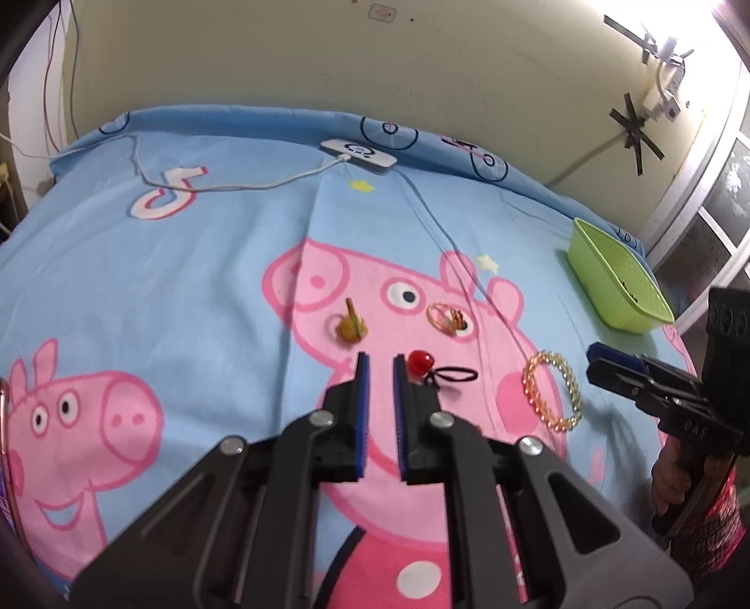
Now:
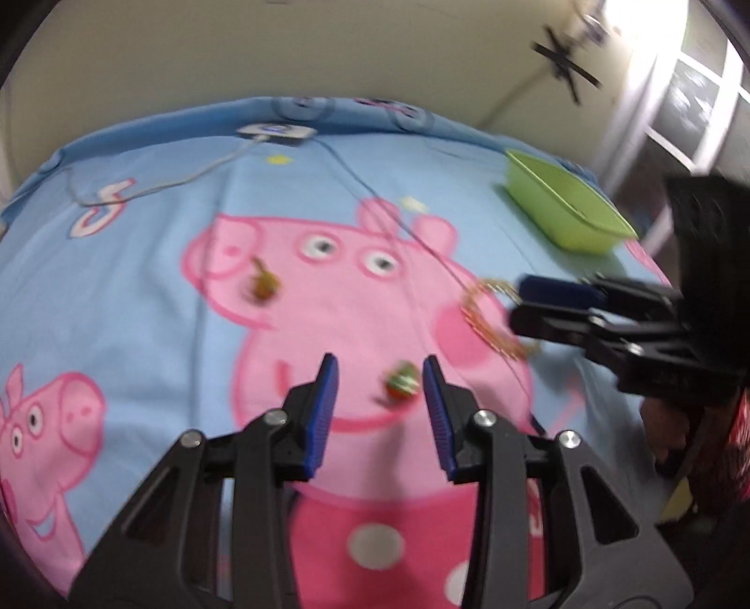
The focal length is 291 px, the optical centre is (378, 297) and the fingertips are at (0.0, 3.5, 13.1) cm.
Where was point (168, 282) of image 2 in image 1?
[247, 300]
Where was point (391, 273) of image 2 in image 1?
[466, 334]
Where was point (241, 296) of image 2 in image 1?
[327, 335]
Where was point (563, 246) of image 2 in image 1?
[609, 324]
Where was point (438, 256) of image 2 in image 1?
[507, 323]
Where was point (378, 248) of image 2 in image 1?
[456, 306]
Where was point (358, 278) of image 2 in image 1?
[436, 334]
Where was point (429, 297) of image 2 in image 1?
[496, 363]
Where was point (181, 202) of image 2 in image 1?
[261, 210]
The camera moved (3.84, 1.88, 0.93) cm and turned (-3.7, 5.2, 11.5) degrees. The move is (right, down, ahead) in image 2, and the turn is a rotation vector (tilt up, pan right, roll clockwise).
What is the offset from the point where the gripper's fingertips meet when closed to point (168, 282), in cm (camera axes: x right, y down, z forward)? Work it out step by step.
In image 1: (247, 300)
Lens distortion: too large to triangulate
Estimated depth ≈ 14.9 cm
Right of the camera ≈ -13.4 cm
Down from the camera ≈ -1.0 cm
Offset = (right, down, depth) - fingertips = (-13.4, -1.0, 14.9) - (0.0, 3.5, 13.1) = (-13.4, -4.5, 1.8) cm
Between the fingers? no
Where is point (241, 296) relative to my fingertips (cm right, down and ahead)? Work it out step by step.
In image 1: (327, 335)
Lens distortion: too large to triangulate
Estimated depth ≈ 15.7 cm
Right of the camera ≈ -8.0 cm
Down from the camera ≈ -0.1 cm
Offset = (right, down, depth) - fingertips = (-8.0, -0.1, 15.7) - (0.0, 3.5, 13.1) = (-8.0, -3.6, 2.6) cm
Between the fingers? no
